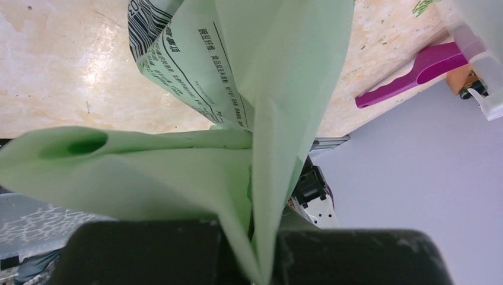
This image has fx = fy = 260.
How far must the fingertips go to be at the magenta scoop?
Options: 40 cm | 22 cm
40 cm
